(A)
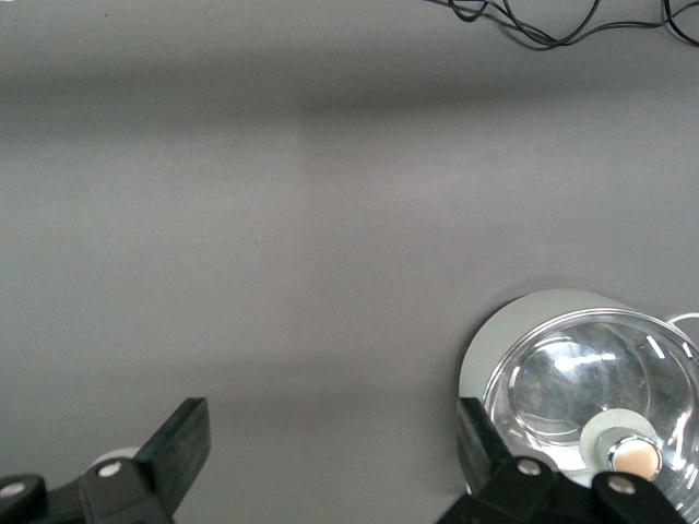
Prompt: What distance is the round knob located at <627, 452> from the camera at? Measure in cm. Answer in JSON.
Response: {"answer_cm": 35.6}

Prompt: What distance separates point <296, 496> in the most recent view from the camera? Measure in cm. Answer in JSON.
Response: {"answer_cm": 59.0}

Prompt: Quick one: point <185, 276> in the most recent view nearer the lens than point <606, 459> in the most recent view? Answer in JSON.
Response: {"answer": false}

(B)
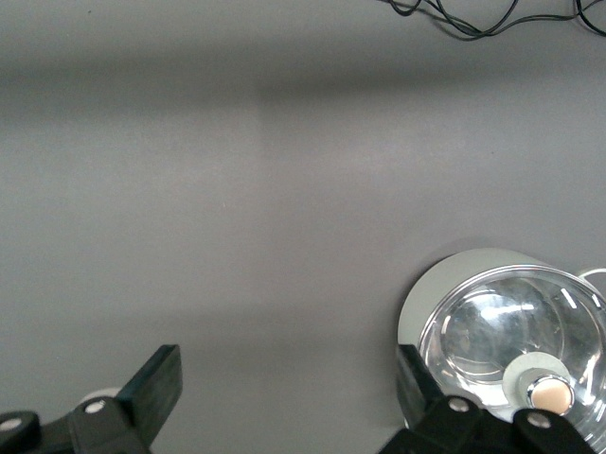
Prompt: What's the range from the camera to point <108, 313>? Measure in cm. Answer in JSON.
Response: {"answer_cm": 59.6}

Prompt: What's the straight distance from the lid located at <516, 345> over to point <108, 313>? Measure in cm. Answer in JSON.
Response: {"answer_cm": 62.7}

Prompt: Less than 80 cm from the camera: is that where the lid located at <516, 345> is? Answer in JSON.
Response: {"answer": true}

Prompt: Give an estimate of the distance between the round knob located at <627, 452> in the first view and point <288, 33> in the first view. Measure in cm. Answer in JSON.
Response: {"answer_cm": 59.4}

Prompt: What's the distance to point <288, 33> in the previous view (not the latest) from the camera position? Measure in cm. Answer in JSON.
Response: {"answer_cm": 55.0}

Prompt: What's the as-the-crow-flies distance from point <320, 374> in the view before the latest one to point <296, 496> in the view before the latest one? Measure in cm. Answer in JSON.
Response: {"answer_cm": 17.9}

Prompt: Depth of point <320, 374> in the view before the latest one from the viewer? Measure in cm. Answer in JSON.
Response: {"answer_cm": 57.6}

